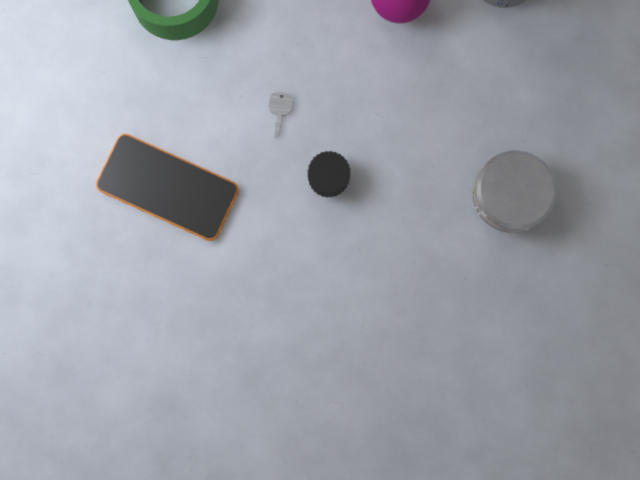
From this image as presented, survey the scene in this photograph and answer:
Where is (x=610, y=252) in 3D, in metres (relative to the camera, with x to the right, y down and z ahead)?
(0.314, 0.013, 1.062)

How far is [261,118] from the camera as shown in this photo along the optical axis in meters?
1.078

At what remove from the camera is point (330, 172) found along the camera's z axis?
104.2 centimetres

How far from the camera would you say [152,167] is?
1062 millimetres

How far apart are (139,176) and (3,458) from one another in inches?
12.94

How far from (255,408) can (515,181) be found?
0.364 metres

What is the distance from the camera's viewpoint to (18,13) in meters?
1.091

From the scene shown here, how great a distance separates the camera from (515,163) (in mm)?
1038

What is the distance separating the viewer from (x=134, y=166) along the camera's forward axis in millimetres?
1062

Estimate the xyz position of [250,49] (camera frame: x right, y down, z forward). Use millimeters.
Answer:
(-77, -211, 1088)

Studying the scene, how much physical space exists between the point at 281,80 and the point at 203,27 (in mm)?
104

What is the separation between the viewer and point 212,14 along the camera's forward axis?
1.081 meters

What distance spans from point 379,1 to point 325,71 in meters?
0.097

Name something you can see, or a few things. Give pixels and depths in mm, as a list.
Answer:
- cap [328,174]: 1042 mm
- key [280,107]: 1076 mm

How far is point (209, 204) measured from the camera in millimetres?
1057
